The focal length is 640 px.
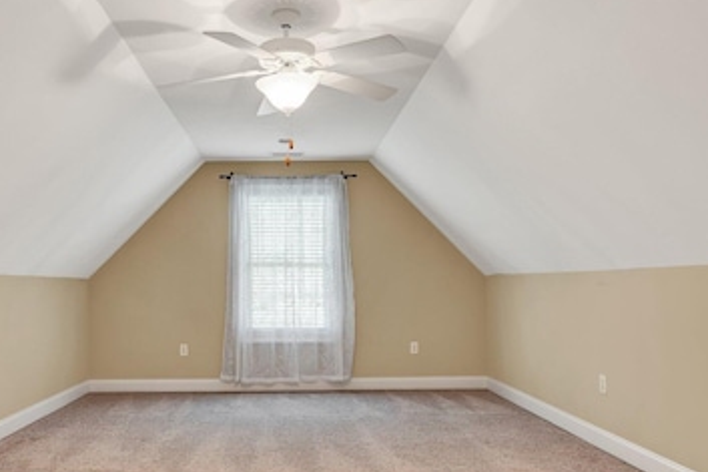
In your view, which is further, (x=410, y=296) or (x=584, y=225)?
(x=410, y=296)

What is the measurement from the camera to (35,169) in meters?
3.40

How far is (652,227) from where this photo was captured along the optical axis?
338cm

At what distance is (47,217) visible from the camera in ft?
13.2

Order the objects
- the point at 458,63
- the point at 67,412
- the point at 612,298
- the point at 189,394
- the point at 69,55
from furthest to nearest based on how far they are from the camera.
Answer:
the point at 189,394 > the point at 67,412 > the point at 612,298 > the point at 458,63 > the point at 69,55

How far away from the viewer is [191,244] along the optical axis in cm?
614

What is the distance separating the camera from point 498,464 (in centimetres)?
374

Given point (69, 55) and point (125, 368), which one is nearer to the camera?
point (69, 55)

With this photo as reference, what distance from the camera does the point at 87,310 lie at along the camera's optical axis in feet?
19.4

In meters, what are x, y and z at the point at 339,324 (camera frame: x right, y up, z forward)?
(-0.15, -0.86, 6.13)

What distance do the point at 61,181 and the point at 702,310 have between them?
11.8 ft

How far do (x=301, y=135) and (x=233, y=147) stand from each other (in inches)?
27.9

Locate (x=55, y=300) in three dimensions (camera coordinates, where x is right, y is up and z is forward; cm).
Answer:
(-252, -54, 512)

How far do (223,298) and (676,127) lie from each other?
4431mm

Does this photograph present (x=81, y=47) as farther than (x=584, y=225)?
No

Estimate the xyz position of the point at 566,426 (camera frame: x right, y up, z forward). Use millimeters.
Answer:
(1502, -1376, 4660)

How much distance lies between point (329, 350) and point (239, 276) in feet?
3.71

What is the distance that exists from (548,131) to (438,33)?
736mm

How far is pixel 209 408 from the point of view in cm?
521

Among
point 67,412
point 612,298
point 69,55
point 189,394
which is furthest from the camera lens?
point 189,394

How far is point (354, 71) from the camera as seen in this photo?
369 centimetres

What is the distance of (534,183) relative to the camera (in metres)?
3.97

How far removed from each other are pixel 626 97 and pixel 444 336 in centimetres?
399
